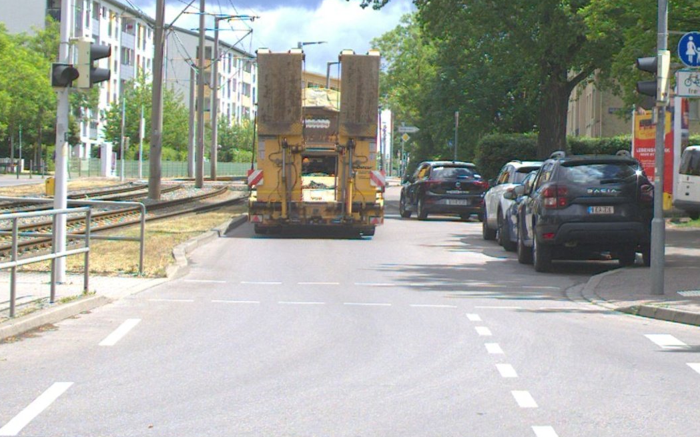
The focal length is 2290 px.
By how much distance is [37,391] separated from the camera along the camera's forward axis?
14.9 metres

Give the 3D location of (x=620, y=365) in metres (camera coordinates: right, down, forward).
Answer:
(2.07, 1.12, 17.45)

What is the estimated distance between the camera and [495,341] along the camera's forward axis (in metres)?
19.4

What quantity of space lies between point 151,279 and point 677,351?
10.4 meters

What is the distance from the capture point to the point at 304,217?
42326 millimetres

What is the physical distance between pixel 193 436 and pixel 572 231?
64.2ft

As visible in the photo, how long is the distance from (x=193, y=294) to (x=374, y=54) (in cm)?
1692

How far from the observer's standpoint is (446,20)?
211ft

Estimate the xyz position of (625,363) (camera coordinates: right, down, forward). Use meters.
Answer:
(2.15, 1.13, 17.77)

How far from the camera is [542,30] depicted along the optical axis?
67024mm

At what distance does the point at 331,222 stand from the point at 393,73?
300 cm

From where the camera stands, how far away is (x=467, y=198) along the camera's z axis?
54.6m

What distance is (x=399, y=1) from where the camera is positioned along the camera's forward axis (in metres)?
66.2

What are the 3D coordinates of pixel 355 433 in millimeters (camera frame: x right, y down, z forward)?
(30, 1205, 12914)

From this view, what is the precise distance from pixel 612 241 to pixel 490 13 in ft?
119

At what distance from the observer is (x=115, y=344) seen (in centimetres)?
1848

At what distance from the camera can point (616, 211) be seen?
31.9m
